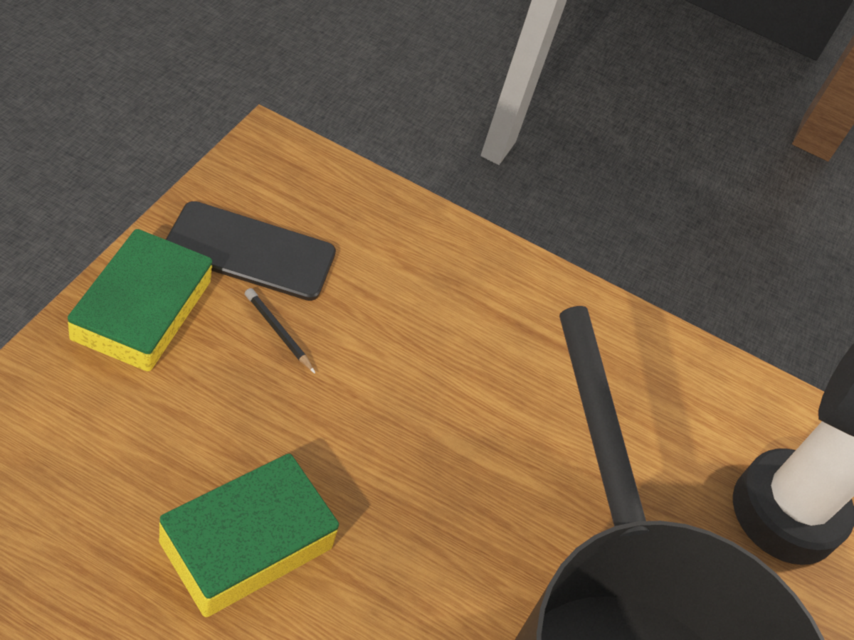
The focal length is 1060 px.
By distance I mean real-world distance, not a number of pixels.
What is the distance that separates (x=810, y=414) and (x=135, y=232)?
0.620m

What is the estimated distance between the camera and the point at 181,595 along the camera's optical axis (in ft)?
2.437

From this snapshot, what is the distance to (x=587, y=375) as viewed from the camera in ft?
2.517

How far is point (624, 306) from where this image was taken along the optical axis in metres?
1.003

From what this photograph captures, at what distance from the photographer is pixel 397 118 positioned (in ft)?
7.760

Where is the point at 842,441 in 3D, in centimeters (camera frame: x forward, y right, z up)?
(77.6, 30.3, -8.9)

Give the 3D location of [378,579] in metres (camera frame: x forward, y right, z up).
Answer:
(0.780, -0.035, -0.191)

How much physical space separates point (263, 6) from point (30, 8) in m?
0.520

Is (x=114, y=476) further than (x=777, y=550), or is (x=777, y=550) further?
(x=777, y=550)

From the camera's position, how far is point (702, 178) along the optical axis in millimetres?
2453

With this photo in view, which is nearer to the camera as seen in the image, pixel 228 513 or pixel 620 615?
pixel 228 513

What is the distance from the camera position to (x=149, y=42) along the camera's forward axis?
2.354 m

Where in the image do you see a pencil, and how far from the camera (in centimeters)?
(278, 328), 89.4 centimeters

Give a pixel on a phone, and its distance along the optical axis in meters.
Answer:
(255, 249), 0.942 meters

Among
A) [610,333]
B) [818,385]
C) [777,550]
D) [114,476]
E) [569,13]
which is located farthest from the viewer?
[569,13]

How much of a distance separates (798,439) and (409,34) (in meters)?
1.843

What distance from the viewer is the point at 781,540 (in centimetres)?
84.1

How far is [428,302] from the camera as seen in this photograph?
95.6 centimetres

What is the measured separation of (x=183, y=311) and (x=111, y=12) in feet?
5.711
